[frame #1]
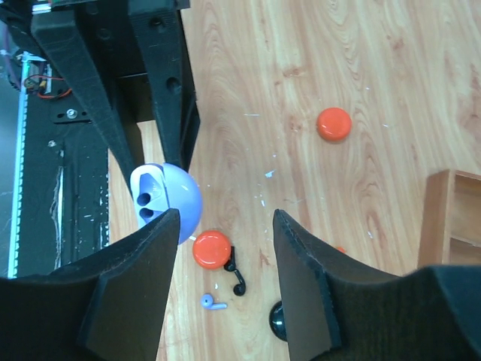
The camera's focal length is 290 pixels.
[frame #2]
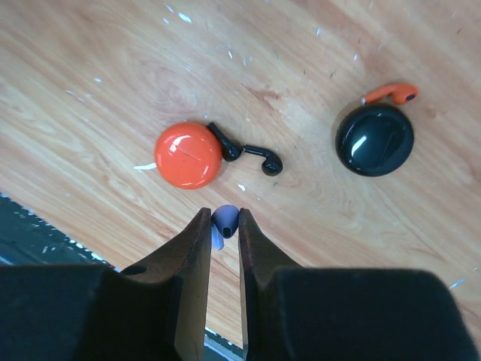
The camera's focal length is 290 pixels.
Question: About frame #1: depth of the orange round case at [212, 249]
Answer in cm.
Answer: 37.0 cm

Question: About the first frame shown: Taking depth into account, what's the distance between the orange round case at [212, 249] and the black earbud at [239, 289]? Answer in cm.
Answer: 6.2 cm

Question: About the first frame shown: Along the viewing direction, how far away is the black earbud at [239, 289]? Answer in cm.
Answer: 37.0 cm

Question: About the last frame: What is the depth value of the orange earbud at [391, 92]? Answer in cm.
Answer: 18.9 cm

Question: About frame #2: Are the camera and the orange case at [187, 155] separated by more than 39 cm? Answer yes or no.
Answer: No

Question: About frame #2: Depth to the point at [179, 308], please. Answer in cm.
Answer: 6.1 cm

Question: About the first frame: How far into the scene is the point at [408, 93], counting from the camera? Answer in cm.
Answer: 44.9 cm

